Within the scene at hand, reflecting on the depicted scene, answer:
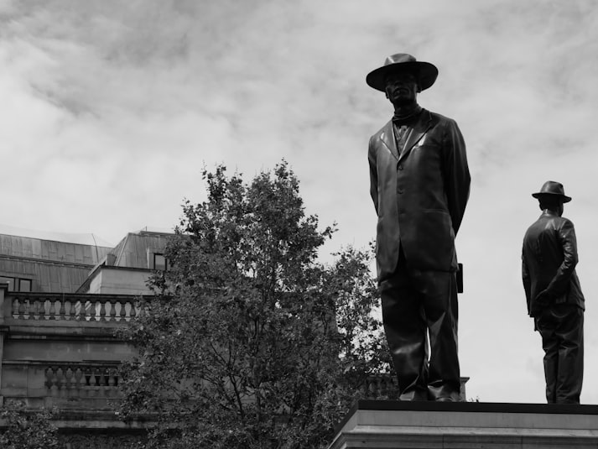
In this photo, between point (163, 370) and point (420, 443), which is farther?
point (163, 370)

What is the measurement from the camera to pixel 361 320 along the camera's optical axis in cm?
2650

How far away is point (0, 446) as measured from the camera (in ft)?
74.6

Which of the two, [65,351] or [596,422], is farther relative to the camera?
[65,351]

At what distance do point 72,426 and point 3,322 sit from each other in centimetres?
392

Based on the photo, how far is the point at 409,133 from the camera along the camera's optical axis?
9.29 meters

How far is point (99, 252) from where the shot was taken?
2017 inches

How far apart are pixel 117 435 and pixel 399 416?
22.8 meters

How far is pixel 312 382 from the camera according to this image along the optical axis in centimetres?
2518

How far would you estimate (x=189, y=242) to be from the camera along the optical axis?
27.6 metres

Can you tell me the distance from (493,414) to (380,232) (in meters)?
1.62

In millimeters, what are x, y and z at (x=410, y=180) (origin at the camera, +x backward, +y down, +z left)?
(-9105, -308, -788)

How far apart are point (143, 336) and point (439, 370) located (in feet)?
60.8

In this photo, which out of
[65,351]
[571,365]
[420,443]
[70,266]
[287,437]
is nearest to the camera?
[420,443]

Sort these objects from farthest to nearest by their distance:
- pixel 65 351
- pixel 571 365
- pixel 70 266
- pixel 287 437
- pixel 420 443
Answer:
1. pixel 70 266
2. pixel 65 351
3. pixel 287 437
4. pixel 571 365
5. pixel 420 443

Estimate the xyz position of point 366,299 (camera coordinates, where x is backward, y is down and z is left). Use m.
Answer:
(-26.57, 1.54, -1.40)

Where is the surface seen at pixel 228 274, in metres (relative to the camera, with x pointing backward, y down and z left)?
(-26.09, 1.02, 1.42)

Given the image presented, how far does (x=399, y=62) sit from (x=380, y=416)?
262cm

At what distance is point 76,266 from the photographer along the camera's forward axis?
49265 millimetres

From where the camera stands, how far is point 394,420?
8203 millimetres

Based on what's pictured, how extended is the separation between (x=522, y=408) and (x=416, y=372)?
87 centimetres

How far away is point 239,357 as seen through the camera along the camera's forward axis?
2546 centimetres

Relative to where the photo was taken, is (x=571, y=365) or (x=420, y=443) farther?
(x=571, y=365)
